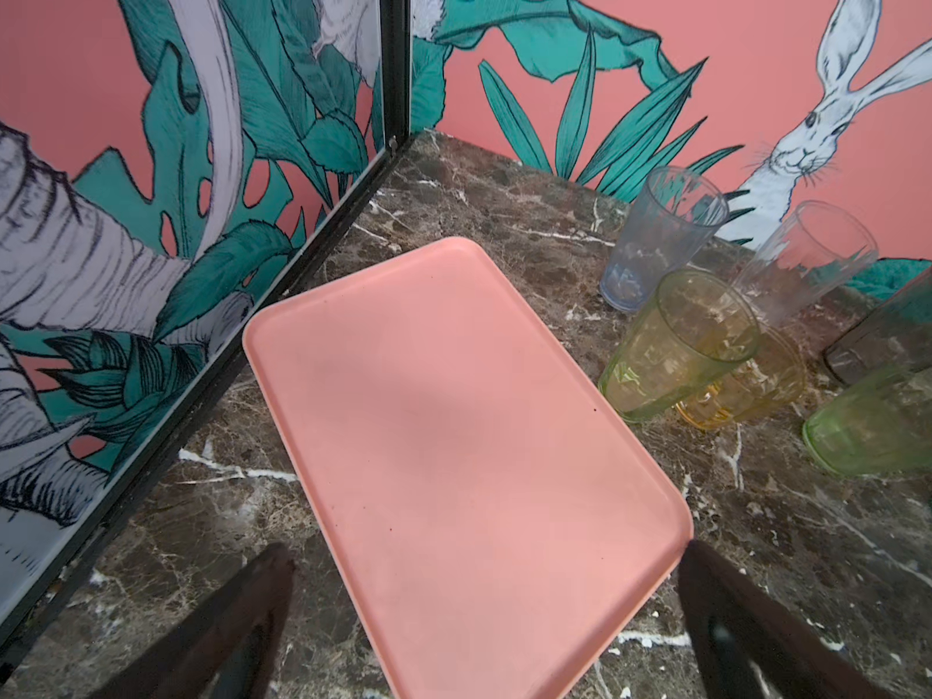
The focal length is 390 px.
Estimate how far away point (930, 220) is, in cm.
50.5
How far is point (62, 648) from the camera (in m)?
0.247
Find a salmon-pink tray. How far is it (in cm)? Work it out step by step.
Pixel: (502, 515)
Edge pixels: (326, 540), (615, 413)
Apparent size = sqrt((615 - 326)^2 + (540 - 413)^2) = 316 px
Actual size ≈ 28.2 cm
Distance = focal length * actual size / apparent size = 390 * 28.2 / 316 = 34.8 cm
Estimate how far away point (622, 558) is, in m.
0.330
